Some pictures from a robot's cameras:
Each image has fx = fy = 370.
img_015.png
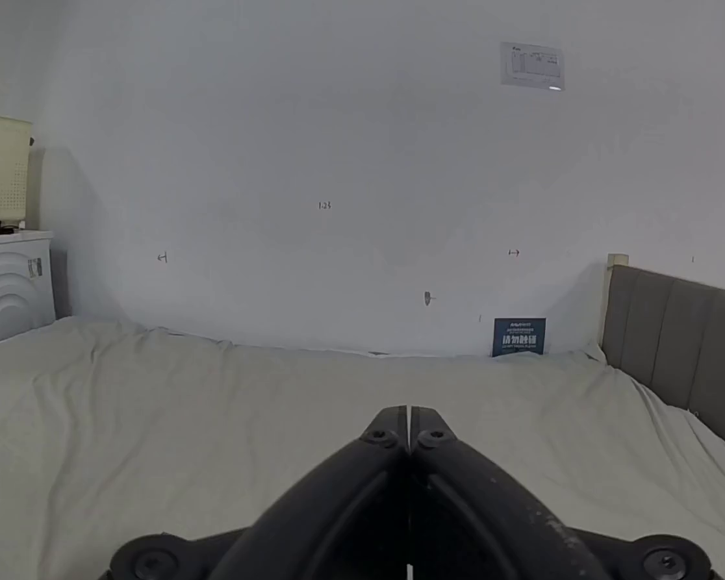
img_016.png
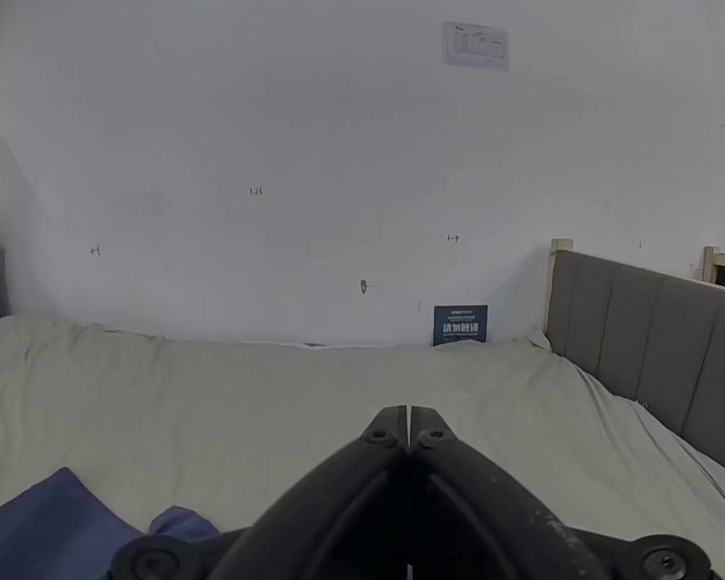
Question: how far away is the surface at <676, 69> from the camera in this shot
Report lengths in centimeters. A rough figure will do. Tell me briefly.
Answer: Approximately 92 cm.

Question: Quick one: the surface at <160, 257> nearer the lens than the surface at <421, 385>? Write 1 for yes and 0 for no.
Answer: 0

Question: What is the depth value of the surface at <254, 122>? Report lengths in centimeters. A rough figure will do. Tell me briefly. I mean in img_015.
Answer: It's about 115 cm away.

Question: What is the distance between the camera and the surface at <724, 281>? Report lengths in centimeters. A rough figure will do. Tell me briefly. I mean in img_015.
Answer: Around 97 cm.

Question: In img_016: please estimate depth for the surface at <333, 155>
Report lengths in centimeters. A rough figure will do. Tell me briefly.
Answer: Roughly 106 cm from the viewpoint.

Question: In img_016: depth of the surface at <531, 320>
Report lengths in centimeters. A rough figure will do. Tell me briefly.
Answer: Close to 115 cm.

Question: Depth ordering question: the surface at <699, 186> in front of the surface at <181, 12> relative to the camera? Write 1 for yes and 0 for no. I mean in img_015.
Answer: 1

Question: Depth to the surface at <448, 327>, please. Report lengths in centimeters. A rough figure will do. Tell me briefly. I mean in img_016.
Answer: Maybe 116 cm.

